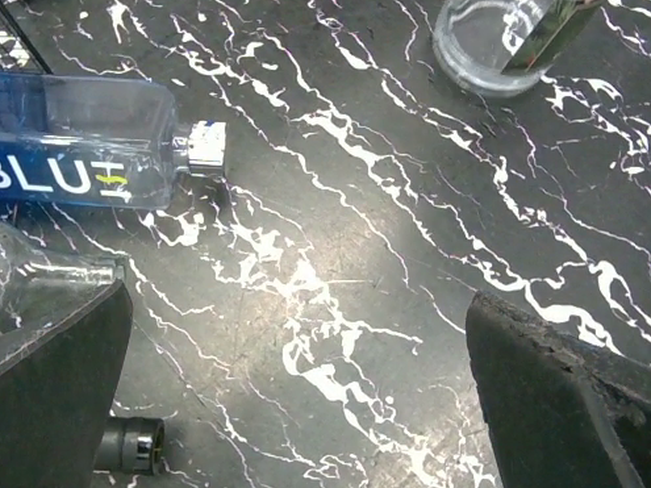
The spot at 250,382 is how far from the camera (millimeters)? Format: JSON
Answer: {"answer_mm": 362}
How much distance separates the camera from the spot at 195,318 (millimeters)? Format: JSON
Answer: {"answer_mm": 369}
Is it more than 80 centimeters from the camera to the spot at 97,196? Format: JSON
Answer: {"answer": false}
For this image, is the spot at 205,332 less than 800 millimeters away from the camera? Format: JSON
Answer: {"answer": true}
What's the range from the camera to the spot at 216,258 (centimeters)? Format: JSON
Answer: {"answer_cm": 38.1}
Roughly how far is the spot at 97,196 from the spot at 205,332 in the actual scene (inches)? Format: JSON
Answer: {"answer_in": 4.3}
